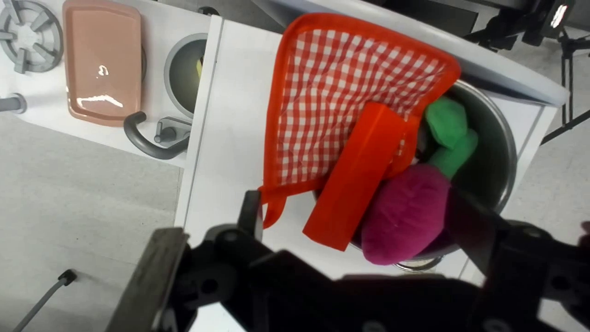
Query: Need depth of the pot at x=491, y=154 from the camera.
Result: 217 mm.
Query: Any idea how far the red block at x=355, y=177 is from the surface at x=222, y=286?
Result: 116 mm.
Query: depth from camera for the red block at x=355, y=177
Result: 207 mm.
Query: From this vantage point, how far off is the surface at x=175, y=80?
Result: 660 mm.
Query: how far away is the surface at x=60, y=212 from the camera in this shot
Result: 1319 mm.
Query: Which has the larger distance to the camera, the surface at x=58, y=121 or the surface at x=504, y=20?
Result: The surface at x=58, y=121.
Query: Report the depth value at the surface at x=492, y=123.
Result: 207 mm.
